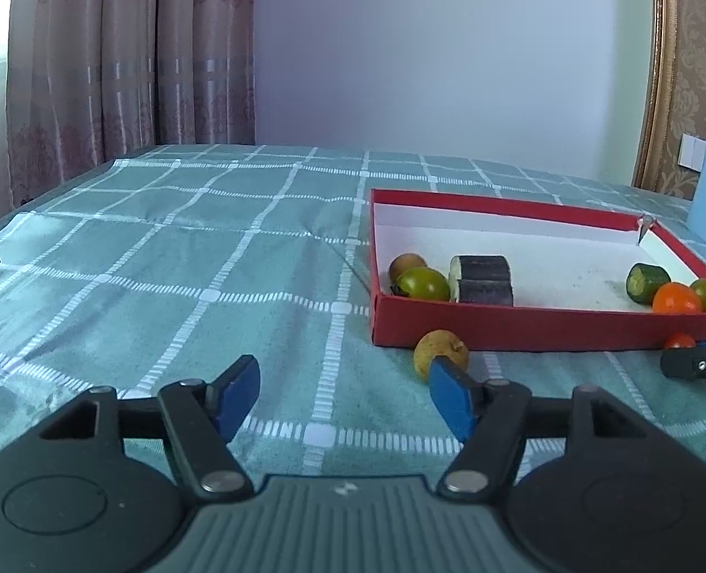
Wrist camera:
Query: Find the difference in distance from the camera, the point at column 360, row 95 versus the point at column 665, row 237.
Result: 0.817 m.
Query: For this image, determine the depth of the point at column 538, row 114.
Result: 1.025 m.
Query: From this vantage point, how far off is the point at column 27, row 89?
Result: 0.542 m.
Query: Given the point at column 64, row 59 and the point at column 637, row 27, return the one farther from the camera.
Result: The point at column 637, row 27.
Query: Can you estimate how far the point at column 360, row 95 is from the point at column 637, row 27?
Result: 0.884 m.
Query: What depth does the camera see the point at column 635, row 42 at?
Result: 0.813 m.
